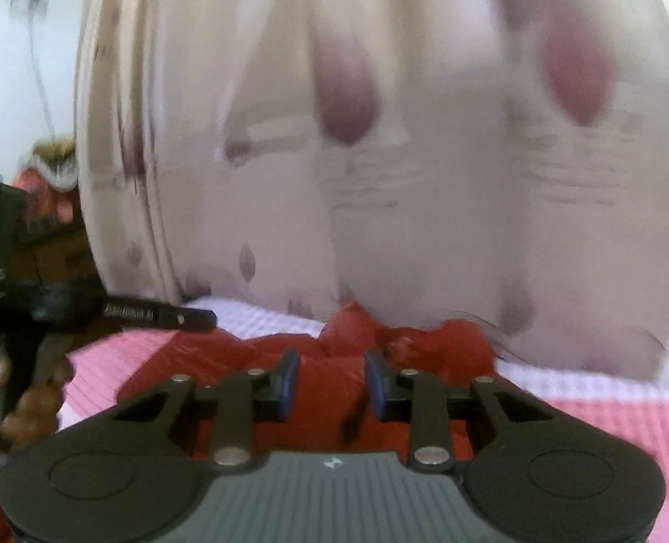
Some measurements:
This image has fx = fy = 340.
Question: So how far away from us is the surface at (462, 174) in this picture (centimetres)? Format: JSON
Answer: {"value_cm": 35.2}

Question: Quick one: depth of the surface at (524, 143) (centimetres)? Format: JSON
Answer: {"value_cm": 29.1}

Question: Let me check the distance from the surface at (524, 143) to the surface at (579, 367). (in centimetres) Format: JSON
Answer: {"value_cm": 28.8}

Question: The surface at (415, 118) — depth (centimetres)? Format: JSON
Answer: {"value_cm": 34.9}

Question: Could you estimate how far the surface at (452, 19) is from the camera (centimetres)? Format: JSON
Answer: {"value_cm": 27.6}

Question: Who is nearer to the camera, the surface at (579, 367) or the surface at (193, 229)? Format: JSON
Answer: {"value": "surface at (579, 367)"}

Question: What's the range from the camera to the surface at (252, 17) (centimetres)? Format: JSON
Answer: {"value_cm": 44.3}

